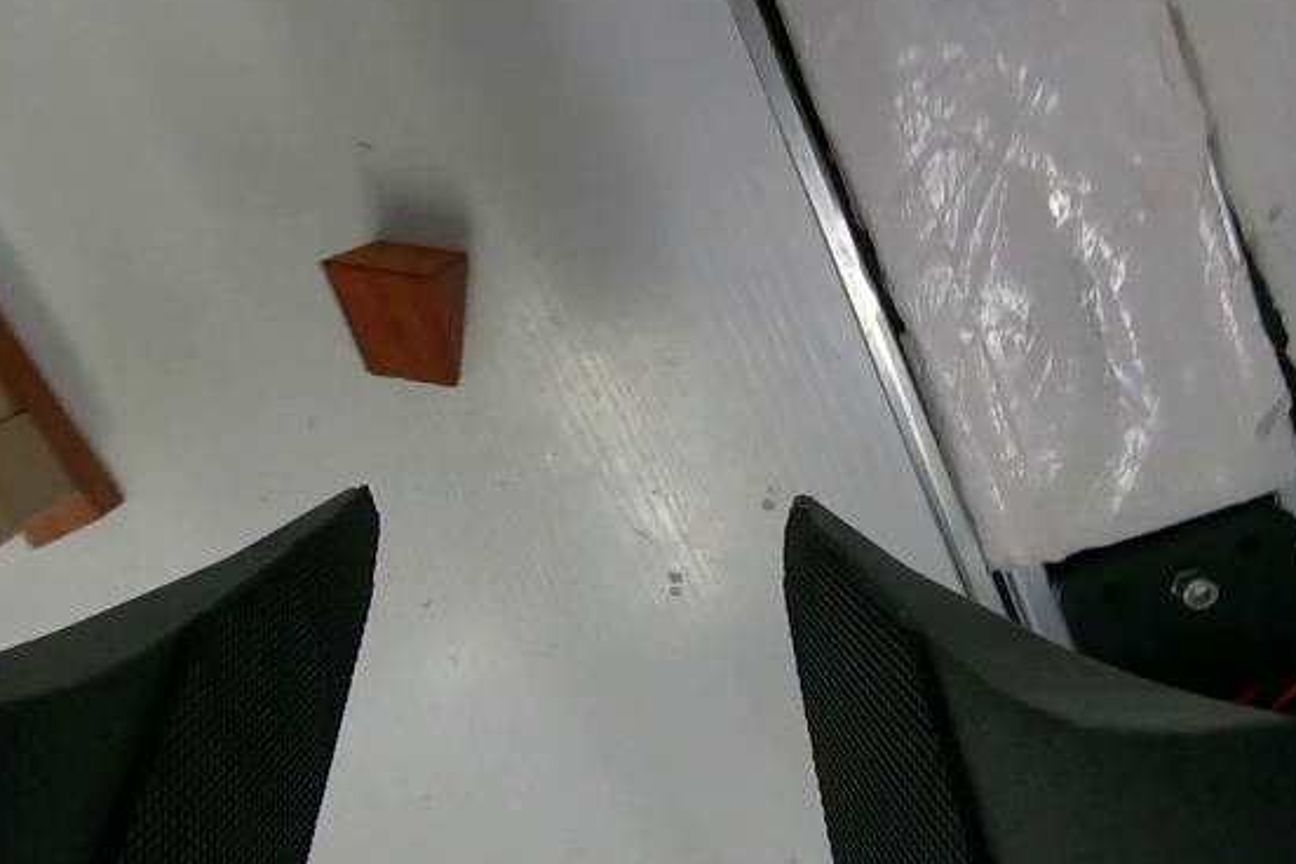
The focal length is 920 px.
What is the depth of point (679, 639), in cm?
30.4
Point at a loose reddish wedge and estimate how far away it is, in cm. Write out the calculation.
Location: (400, 311)
Edge pixels: (341, 305), (465, 319)
Span in the image = sqrt((465 - 341)**2 + (319 - 305)**2) = 125 px
Real span ~ 3.5 cm
Depth = focal length * real span / span in the image = 920 * 3.5 / 125 = 25.8 cm
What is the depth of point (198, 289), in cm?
28.2
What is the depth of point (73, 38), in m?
0.262
